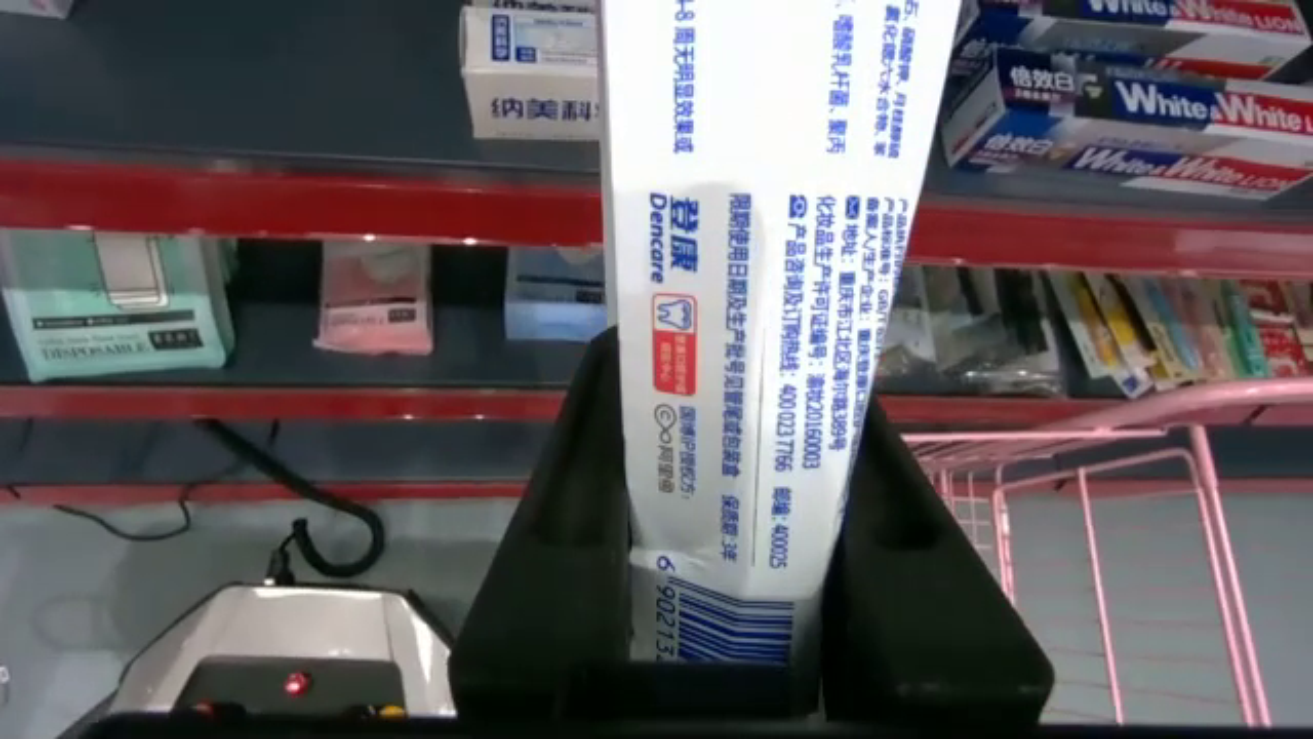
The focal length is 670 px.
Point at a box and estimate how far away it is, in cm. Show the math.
Pixel: (1160, 130)
Edge pixels: (1123, 184), (1136, 70)
Size in the image = sqrt((1136 - 1123)^2 + (184 - 70)^2) = 115 px
True size ≈ 6.3 cm
Distance from the camera = focal length * true size / size in the image = 670 * 6.3 / 115 = 36.7 cm
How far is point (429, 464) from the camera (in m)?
1.099
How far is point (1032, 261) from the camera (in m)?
0.406
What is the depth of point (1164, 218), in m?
0.401
